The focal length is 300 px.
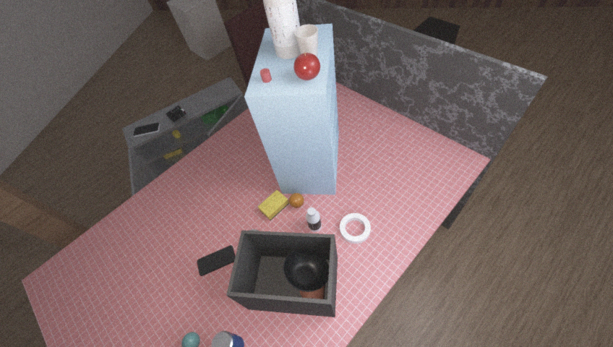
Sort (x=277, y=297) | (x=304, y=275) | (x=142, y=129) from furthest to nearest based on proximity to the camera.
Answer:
(x=142, y=129) > (x=304, y=275) > (x=277, y=297)

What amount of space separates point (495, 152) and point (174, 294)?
1359 mm

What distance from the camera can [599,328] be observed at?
4.764 feet

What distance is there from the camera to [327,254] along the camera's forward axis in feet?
3.410

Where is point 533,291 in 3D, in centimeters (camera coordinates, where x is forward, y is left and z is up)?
(157.7, -119.7, -62.4)

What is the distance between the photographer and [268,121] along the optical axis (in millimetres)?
912

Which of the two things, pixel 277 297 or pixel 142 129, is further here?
pixel 142 129

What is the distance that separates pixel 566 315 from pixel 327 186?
1.419 meters

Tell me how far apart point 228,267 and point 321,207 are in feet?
1.395

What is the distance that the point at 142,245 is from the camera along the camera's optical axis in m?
1.229

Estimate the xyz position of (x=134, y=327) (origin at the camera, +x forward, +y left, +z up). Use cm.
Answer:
(105.0, 60.4, -54.3)

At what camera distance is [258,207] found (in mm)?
1218

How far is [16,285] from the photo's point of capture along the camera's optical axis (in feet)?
6.520

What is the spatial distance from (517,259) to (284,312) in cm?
142.2

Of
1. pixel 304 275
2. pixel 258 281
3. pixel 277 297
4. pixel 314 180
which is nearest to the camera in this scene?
pixel 277 297

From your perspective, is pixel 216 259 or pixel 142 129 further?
pixel 142 129

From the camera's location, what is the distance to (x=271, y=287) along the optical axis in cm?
106.4

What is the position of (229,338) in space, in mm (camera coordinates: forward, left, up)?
(880, 227, -487)

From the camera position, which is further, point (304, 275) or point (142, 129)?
point (142, 129)

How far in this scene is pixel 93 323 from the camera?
1.077m

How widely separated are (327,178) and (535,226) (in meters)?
1.446

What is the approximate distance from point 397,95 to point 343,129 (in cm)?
29.2

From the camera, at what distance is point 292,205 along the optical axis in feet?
3.940
